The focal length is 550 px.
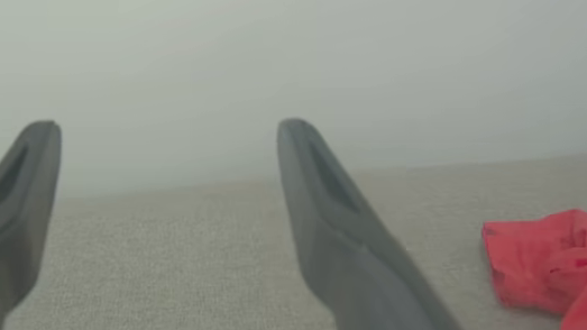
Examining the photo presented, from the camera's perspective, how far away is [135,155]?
25.66 inches

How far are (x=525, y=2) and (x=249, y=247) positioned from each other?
43.5 centimetres

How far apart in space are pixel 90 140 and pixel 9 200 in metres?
0.593

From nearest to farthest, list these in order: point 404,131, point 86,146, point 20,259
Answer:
point 20,259, point 86,146, point 404,131

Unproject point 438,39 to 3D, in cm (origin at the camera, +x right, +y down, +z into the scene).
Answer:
(15.9, -14.1, 63.9)

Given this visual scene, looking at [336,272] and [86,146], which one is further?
[86,146]

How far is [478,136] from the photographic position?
0.713 meters

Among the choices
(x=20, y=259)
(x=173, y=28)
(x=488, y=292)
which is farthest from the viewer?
(x=173, y=28)

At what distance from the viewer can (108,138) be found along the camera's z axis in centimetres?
63.4

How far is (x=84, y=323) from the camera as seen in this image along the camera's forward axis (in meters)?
0.337

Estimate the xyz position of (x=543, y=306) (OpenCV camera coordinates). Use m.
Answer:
(0.135, 0.077, 0.339)

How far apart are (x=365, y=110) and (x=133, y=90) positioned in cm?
27.4

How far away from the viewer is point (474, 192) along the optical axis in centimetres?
46.8

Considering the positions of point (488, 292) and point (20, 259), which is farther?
point (488, 292)

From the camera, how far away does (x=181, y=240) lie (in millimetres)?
413

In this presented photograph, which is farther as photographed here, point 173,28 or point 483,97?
point 483,97

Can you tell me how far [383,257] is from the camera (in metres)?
0.079

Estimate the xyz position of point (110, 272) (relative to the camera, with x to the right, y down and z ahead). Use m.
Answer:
(-0.129, 0.076, 0.379)

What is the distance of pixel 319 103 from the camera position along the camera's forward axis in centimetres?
65.5

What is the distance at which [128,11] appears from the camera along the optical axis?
0.562 meters

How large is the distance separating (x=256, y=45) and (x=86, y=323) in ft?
1.204

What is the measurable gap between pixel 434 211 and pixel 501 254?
82 mm

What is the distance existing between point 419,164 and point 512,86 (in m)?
0.139
